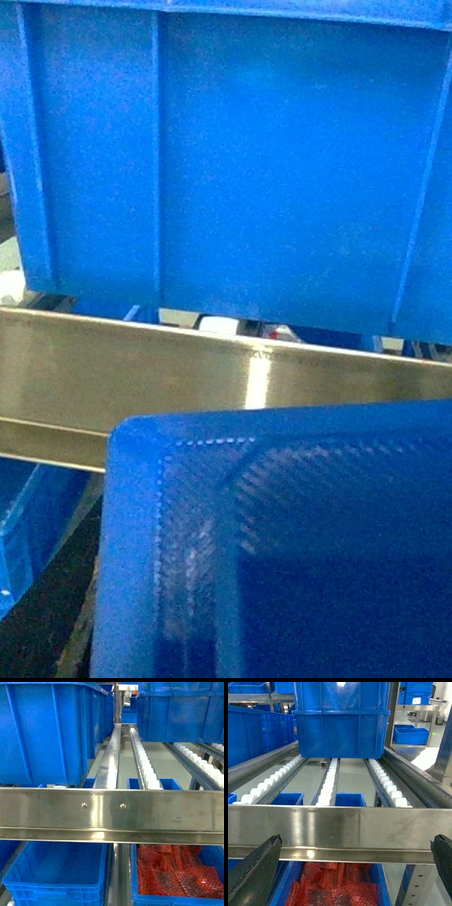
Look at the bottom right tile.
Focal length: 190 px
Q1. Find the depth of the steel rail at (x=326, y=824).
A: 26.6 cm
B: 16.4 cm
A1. A: 26.6 cm

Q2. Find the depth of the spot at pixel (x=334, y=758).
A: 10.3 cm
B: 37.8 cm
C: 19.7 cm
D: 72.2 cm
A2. D: 72.2 cm

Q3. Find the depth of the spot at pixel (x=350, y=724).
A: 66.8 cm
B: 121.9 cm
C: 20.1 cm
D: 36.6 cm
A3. A: 66.8 cm

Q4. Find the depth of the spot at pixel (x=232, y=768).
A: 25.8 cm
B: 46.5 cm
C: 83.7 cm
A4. B: 46.5 cm

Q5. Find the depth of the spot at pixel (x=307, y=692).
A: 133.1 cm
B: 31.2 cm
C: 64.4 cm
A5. C: 64.4 cm

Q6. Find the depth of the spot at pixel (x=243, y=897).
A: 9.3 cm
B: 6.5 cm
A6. B: 6.5 cm

